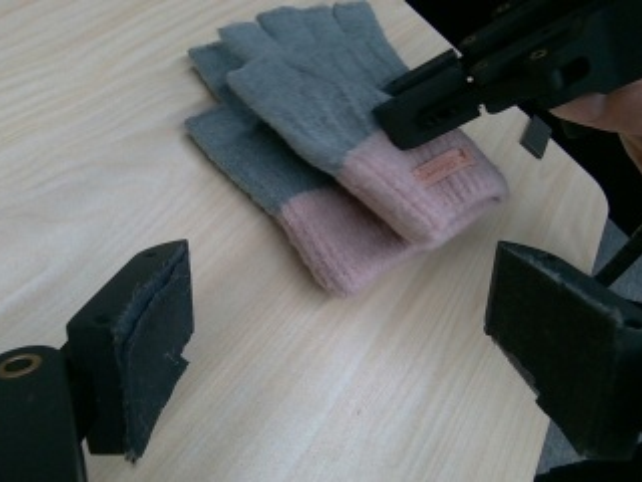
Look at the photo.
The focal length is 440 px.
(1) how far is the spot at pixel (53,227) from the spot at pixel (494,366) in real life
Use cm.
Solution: about 22.3 centimeters
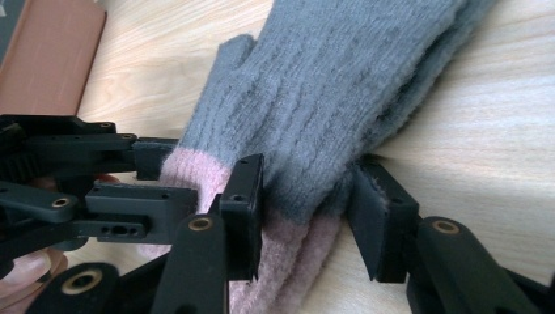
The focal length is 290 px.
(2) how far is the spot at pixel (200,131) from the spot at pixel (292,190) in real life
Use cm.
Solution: about 5.6 centimeters
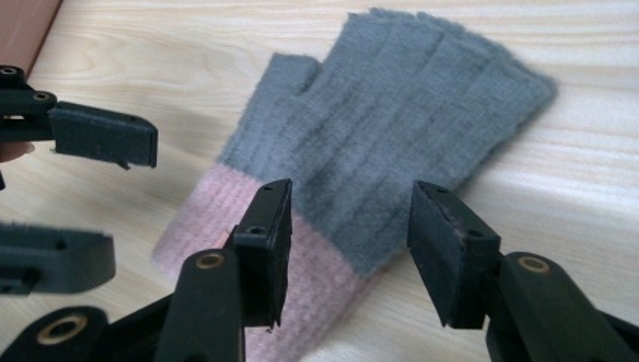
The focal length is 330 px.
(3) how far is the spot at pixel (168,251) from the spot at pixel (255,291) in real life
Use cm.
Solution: about 8.4 centimeters
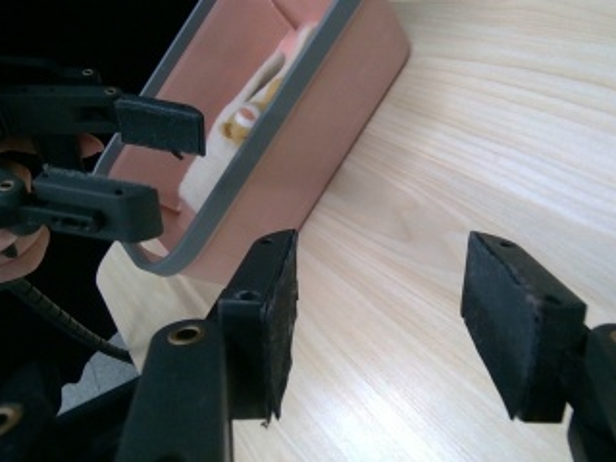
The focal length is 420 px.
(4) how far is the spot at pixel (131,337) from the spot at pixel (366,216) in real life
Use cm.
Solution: about 28.0 centimeters
